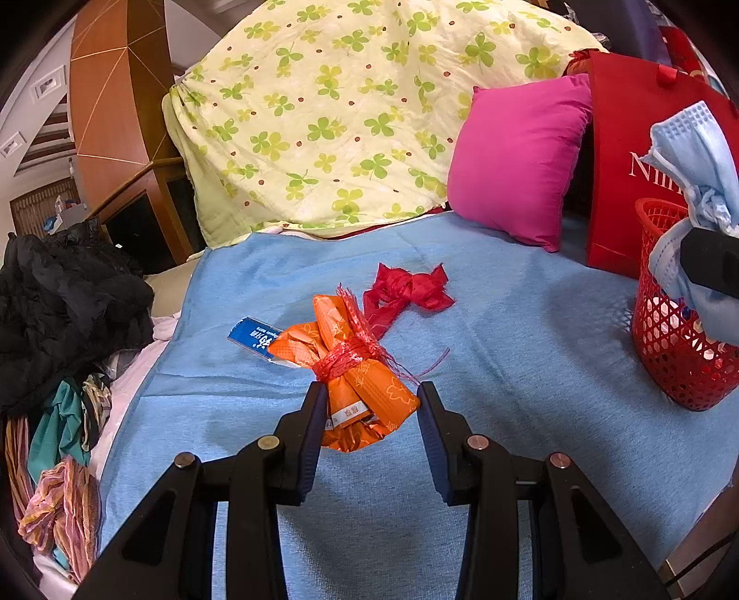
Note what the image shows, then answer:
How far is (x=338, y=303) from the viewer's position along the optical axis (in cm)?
12.8

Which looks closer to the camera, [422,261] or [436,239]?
[422,261]

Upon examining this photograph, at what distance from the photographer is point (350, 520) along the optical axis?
0.547 ft

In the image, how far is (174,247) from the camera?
0.803 metres

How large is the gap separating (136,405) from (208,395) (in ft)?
0.578

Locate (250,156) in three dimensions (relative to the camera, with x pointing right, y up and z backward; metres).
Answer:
(-0.401, 0.542, -0.790)

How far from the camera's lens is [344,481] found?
0.196 m

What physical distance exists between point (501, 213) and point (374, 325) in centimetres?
33.8

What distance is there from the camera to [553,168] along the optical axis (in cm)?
34.8

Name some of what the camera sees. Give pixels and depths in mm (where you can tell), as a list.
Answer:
- red paper bag [633, 153]
- crumpled red wrapper [406, 291]: 346 mm
- blue blanket [507, 369]: 239 mm
- clover-print quilt [332, 111]: 782 mm
- pink cushion [517, 161]: 390 mm
- basket [670, 341]

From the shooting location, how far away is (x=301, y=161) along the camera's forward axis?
83.3 centimetres

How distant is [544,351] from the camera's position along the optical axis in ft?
0.796

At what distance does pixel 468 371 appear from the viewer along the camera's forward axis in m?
0.251

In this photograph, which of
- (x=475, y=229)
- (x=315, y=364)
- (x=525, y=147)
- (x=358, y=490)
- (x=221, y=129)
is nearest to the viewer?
(x=315, y=364)

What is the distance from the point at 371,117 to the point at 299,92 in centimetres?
27.6

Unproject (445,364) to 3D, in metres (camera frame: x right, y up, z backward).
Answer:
(0.075, -0.047, -0.267)

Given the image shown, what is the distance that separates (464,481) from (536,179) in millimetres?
484

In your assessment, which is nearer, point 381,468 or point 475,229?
point 381,468
